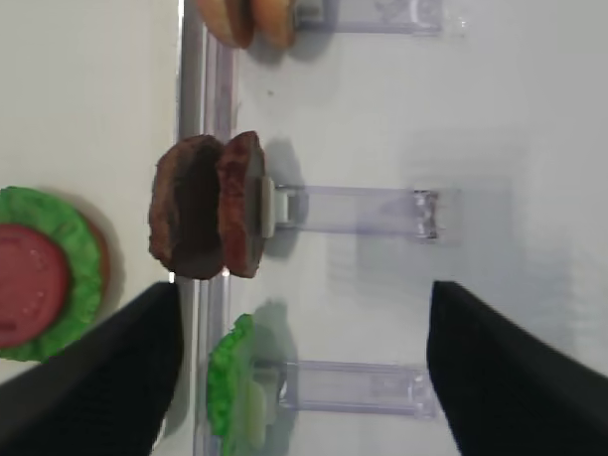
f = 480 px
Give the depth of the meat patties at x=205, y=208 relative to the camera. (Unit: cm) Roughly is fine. 30cm
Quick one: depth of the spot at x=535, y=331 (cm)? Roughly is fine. 34cm
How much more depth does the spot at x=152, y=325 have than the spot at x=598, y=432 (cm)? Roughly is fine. 4cm
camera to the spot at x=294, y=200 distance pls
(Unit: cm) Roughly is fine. 35cm
